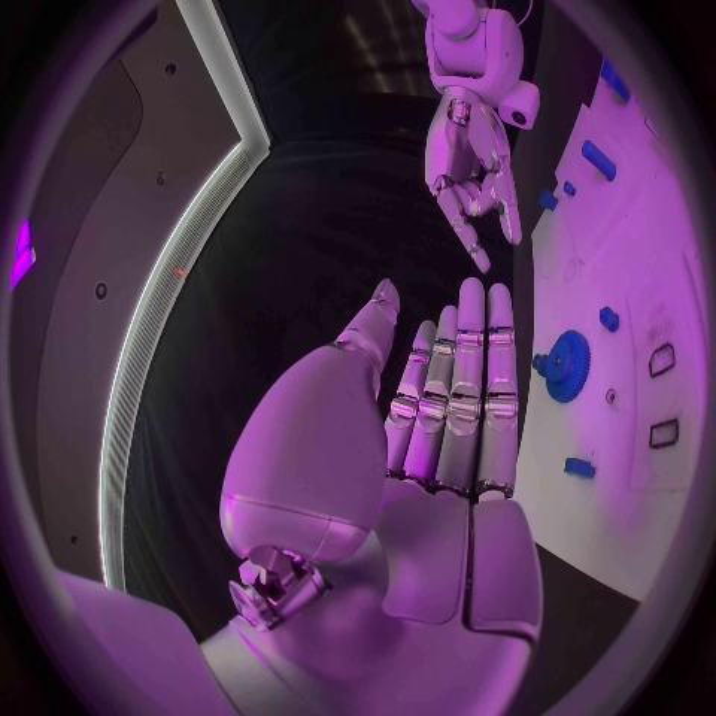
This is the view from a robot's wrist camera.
i need the depth for the spot at pixel (224, 197)
Measure in mm. Answer: Looks like 999mm.
Judging by depth only, is the spot at pixel (348, 299) nearer to the viewer than the spot at pixel (242, 258)? True or false? Answer: true
The spot at pixel (322, 249) closer than 1000mm to the lens? True or false? Answer: true
